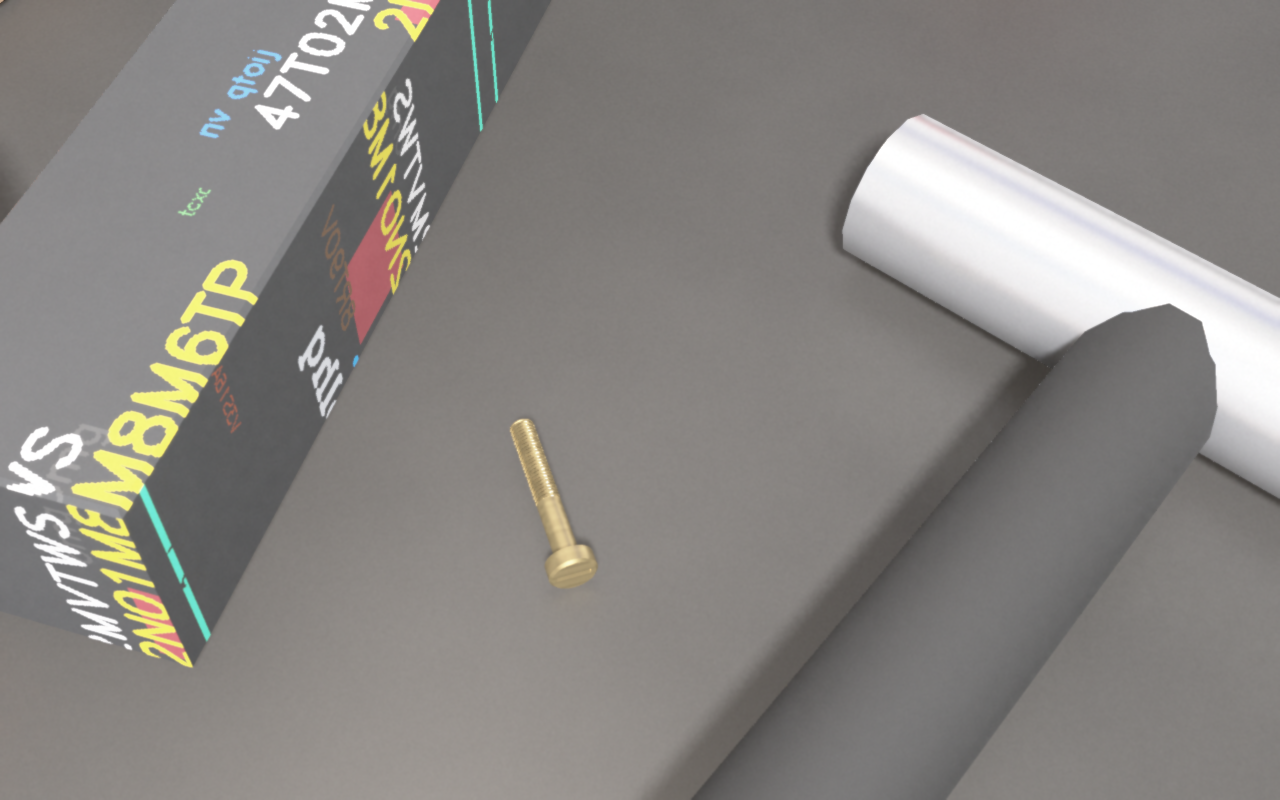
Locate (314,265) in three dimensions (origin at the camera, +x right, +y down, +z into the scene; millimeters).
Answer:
(-48, -20, 220)

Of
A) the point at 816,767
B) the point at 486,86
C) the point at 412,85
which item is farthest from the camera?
the point at 486,86

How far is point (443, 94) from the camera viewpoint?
0.257m

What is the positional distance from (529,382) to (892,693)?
8.8 centimetres

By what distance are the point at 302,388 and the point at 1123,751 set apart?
0.131 m

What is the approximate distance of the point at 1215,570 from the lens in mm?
226

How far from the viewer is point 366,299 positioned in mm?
244

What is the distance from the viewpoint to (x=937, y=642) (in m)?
0.189

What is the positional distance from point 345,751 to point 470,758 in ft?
0.057

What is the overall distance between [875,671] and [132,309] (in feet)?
0.360

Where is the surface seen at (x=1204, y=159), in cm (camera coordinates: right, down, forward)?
(10.7, -4.6, 28.1)

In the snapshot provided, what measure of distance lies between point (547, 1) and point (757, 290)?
86 millimetres

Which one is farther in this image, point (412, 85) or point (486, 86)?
point (486, 86)

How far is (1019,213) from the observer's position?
0.235 metres

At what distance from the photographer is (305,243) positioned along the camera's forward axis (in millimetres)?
215

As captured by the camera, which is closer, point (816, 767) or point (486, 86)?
point (816, 767)

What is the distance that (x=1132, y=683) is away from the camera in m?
0.214

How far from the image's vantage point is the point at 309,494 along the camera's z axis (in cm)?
23.2

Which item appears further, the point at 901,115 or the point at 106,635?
the point at 901,115

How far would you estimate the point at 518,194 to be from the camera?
273 millimetres

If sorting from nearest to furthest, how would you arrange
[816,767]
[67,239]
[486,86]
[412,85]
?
[816,767] < [67,239] < [412,85] < [486,86]

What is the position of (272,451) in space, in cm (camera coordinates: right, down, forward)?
(-5.5, 0.8, 22.2)
